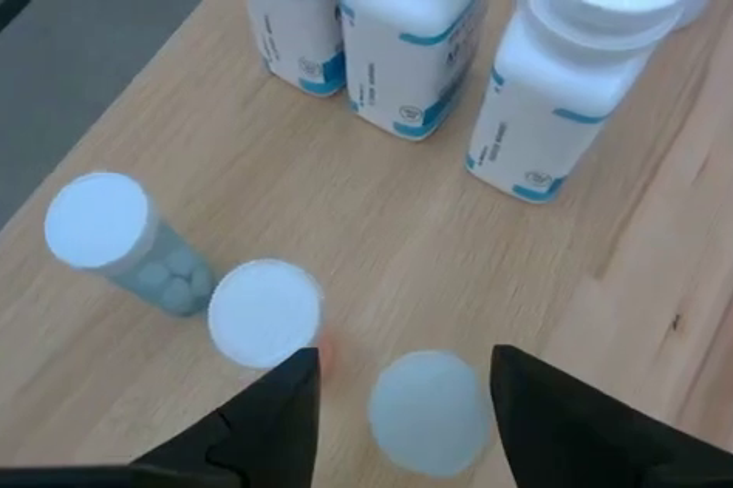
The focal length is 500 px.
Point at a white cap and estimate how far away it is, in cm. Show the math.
Location: (266, 303)
Edges: (209, 314), (320, 314)
Size in pixels = 320 - 209 = 111 px
Actual size ≈ 2.5 cm
Depth = focal length * actual size / size in pixels = 500 * 2.5 / 111 = 11.3 cm
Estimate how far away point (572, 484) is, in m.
0.073
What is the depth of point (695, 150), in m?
0.347
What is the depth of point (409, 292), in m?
0.175
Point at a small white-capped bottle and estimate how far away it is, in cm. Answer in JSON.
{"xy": [579, 44], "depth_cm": 12.1}
